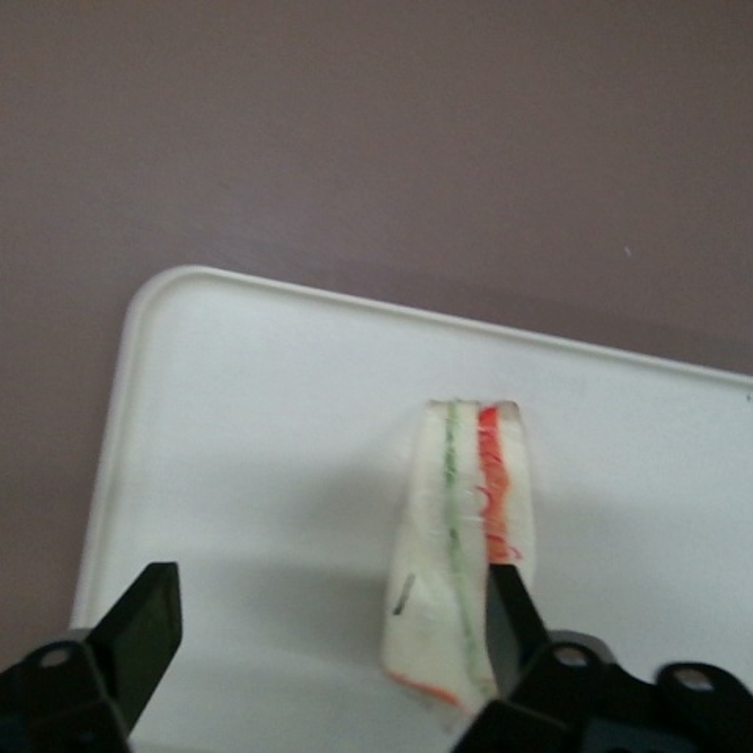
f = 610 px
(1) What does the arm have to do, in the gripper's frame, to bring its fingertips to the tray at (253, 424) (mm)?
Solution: left: 53, up: 7 and forward: 151
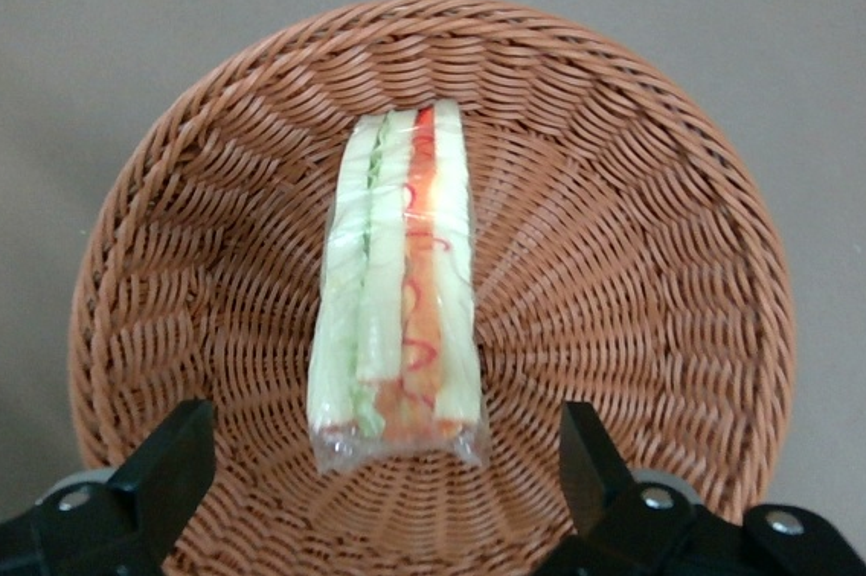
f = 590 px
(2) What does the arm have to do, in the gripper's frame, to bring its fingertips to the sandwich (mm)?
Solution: right: 1, up: 27 and forward: 26
